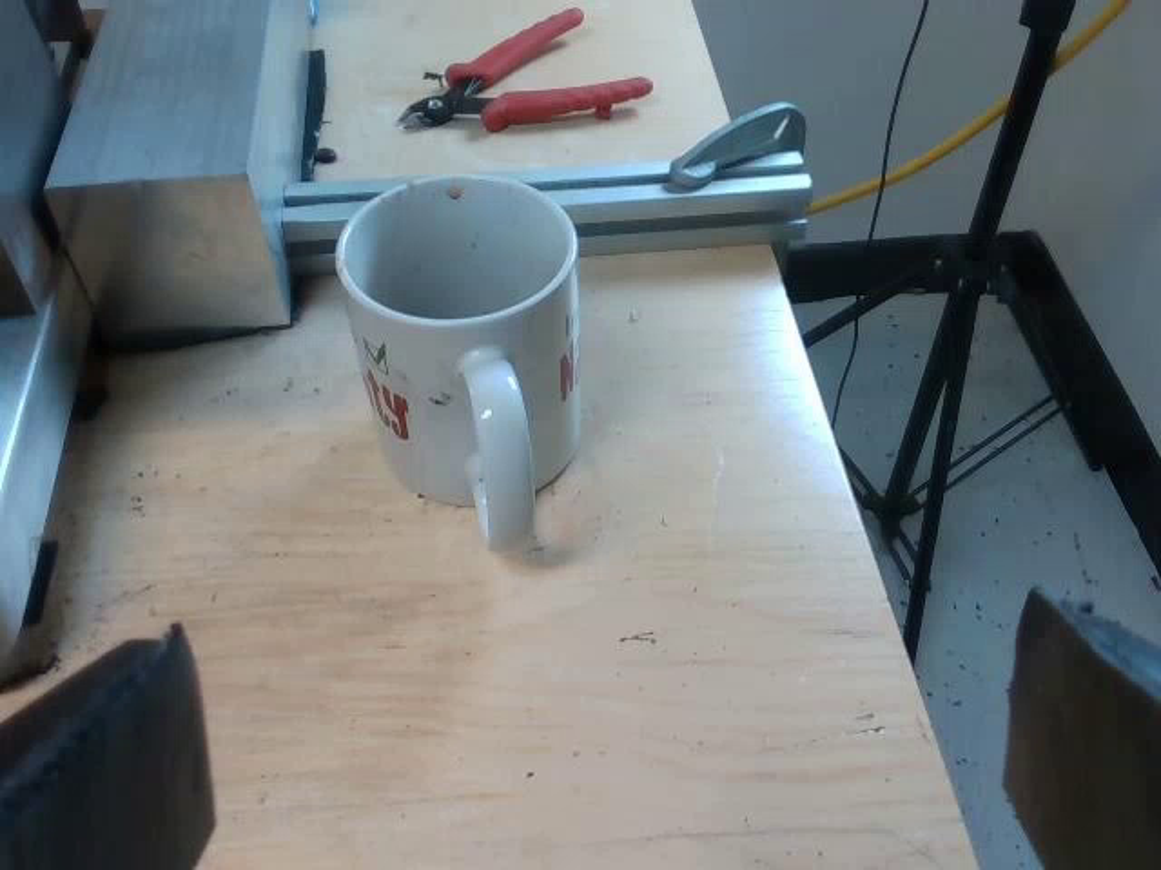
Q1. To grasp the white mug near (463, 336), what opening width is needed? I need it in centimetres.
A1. Best guess: 7.7 centimetres.

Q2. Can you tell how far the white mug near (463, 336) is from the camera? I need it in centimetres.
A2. Roughly 36.2 centimetres from the viewpoint.

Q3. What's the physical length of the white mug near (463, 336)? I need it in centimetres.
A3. 12.3 centimetres end to end.

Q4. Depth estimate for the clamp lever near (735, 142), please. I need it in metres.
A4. About 0.525 metres from the camera.

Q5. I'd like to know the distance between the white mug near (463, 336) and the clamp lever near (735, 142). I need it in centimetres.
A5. Around 22.4 centimetres.

